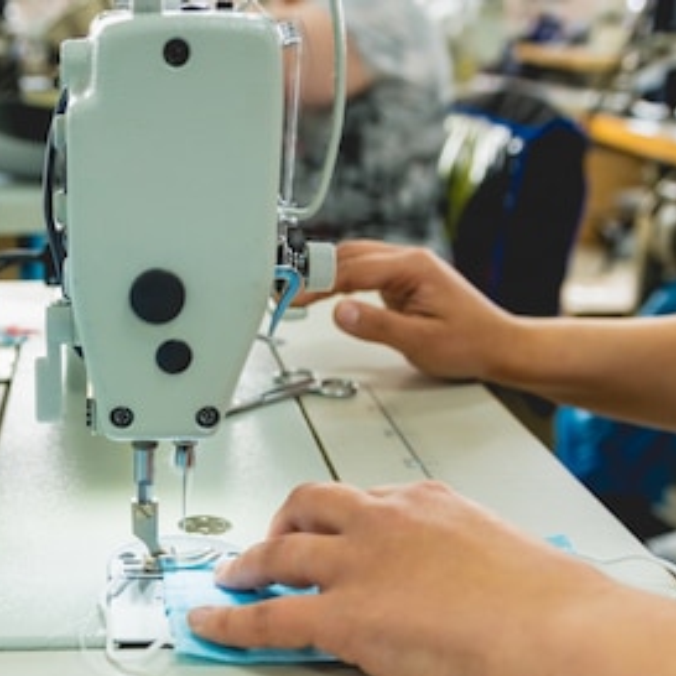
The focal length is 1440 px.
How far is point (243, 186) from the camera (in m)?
0.50
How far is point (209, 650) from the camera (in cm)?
51.2
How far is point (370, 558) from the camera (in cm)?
50.5
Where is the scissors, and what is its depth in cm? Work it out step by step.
Pixel: (295, 390)
Opposite edges: (229, 407), (355, 382)
Apparent size = sqrt((355 - 229)^2 + (407 - 382)^2) = 128 px
Actual size: about 6.8 cm
Distance from the camera = focal length * actual size / apparent size = 1440 * 6.8 / 128 = 76.5 cm
